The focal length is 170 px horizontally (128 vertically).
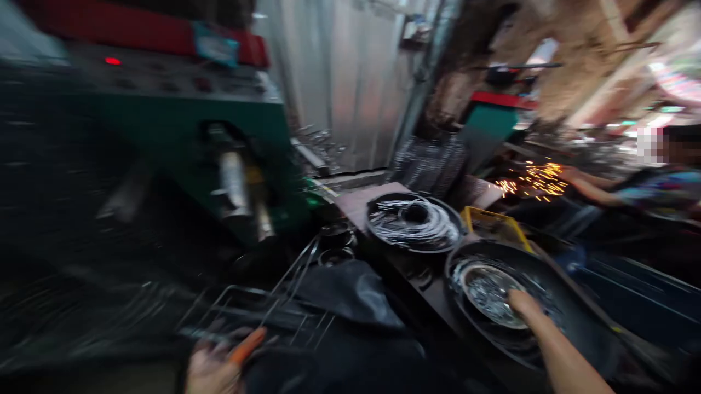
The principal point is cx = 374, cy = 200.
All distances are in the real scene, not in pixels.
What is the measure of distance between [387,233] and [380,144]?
1.208m

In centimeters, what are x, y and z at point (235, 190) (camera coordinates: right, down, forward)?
(-26.9, -2.6, 33.6)

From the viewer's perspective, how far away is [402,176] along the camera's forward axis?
1.341 meters

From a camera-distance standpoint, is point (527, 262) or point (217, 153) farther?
point (527, 262)

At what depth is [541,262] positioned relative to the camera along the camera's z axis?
602 millimetres

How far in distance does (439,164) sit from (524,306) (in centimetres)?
112.3

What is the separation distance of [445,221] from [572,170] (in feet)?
4.117

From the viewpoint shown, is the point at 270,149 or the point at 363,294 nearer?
the point at 363,294

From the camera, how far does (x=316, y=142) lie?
720 millimetres

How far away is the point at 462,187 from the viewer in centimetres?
159.4

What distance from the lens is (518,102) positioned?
1139 mm

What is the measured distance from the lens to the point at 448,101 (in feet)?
5.605

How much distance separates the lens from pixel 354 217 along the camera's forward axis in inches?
28.67

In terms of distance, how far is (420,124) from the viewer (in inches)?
61.09

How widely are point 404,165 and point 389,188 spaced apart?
0.458 meters

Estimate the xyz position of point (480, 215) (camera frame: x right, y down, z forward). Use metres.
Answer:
(0.985, 0.194, 1.616)

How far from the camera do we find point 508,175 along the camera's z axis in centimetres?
169.2

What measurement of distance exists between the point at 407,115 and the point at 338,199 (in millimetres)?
1144

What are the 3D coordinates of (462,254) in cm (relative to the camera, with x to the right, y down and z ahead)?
(32.1, 26.2, 63.3)

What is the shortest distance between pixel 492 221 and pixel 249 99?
1.845 meters
